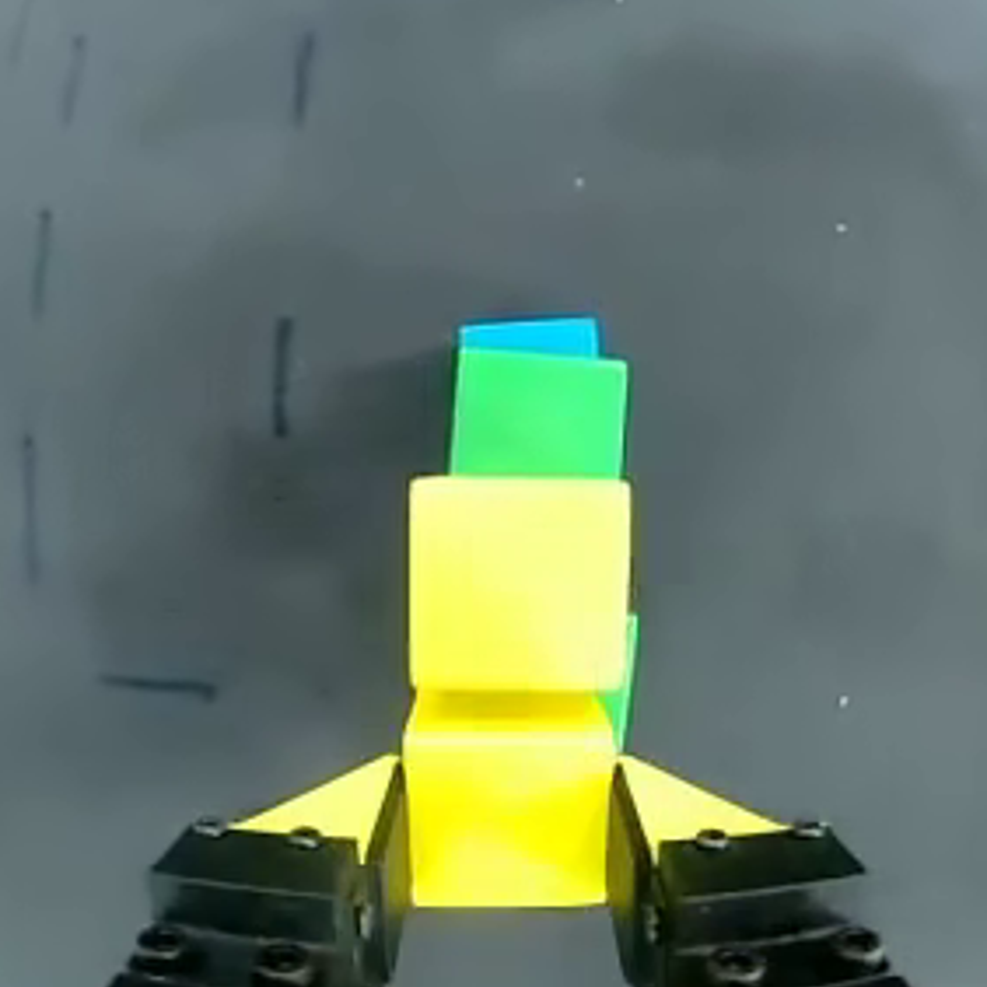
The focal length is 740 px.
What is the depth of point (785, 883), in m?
0.073
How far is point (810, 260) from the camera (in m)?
0.189
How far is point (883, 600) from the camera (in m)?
0.191
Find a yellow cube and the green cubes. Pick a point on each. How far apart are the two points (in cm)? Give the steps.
Yellow cube: at (509, 775), depth ~ 10.6 cm
Green cubes: at (544, 414), depth ~ 13.1 cm
Difference in the image plane ~ 5.7 cm
Depth difference = 13.1 - 10.6 = 2.5 cm
Distance = sqrt(difference in the image plane**2 + depth difference**2) = sqrt(5.7**2 + 2.5**2) = 6.2 cm
